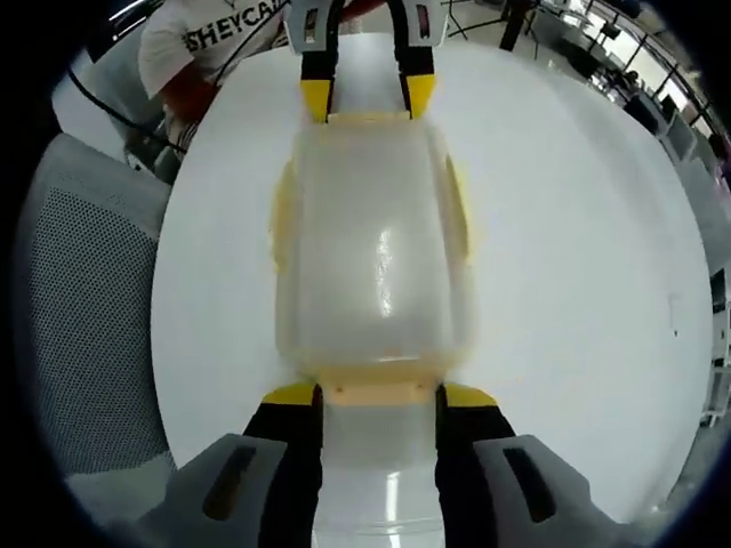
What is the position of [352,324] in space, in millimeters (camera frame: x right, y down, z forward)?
(-12, 25, 128)

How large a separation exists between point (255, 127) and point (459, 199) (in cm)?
19.0

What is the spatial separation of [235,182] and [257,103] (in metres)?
0.111

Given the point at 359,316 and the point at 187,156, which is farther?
the point at 187,156

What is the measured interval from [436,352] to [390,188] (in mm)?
103

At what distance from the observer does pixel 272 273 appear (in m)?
0.140

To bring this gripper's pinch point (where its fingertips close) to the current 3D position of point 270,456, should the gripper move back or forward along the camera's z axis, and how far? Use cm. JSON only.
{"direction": "back", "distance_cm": 7.9}

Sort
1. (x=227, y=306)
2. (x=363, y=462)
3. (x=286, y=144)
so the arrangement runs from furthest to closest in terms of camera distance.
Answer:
1. (x=286, y=144)
2. (x=227, y=306)
3. (x=363, y=462)

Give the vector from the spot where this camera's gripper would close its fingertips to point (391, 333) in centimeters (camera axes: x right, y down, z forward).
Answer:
(-0.2, -2.5, 0.0)

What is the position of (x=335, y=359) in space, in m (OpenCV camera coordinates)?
(-0.021, 0.044, 0.125)

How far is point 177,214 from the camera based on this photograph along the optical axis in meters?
0.154

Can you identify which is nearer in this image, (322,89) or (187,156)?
(322,89)

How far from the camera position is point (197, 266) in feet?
0.467

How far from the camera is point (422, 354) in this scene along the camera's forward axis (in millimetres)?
126

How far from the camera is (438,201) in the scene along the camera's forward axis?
147mm

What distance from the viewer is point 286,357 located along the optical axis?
128 millimetres

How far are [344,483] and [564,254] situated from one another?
22.4 centimetres

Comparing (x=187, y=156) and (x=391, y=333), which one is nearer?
(x=391, y=333)

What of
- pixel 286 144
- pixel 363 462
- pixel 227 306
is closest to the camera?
pixel 363 462

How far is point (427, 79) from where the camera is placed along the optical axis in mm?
119

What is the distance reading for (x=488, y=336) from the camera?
131 millimetres

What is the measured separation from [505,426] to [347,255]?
11.5 centimetres

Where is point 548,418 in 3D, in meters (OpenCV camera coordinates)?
(0.124, 0.100, 0.116)

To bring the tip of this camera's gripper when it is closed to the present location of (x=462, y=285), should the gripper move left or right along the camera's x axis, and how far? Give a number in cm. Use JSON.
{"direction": "right", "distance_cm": 4.1}

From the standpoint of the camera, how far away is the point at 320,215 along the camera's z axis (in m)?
0.142

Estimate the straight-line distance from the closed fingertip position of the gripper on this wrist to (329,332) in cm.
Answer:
4.4

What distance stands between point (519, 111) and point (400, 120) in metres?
0.150
